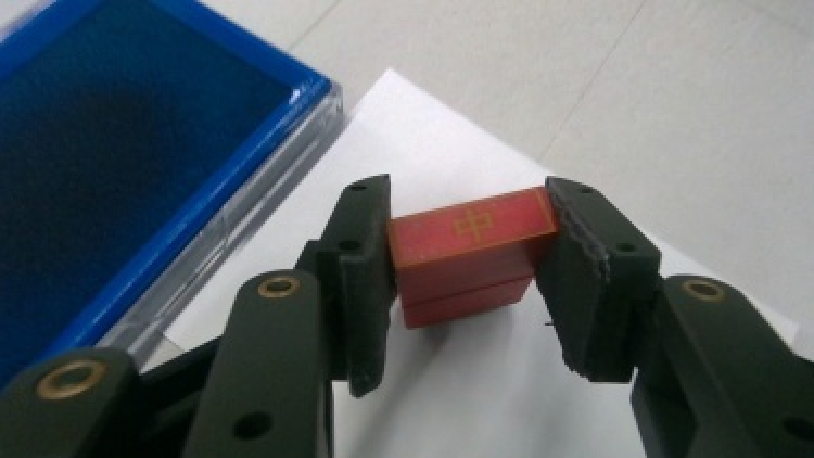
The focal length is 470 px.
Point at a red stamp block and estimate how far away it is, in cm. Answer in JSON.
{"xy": [472, 252], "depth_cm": 8.2}
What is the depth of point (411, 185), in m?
0.145
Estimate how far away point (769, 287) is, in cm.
14.4
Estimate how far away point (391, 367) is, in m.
0.126
